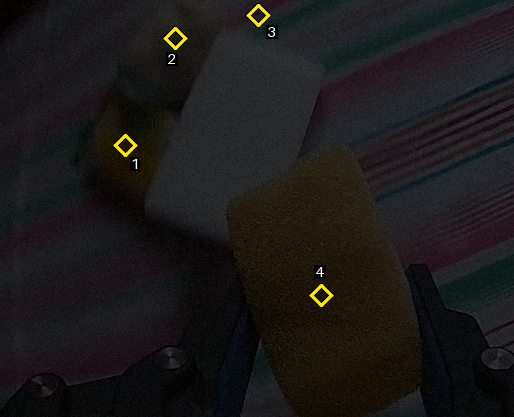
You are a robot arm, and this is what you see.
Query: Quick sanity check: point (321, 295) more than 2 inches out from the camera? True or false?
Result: true
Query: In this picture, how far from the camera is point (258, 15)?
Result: Around 9.3 inches.
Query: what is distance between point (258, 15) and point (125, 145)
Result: Just about 4.1 inches.
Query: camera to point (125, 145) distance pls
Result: 9.1 inches, roughly.
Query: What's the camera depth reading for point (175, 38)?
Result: Depth: 9.2 inches.
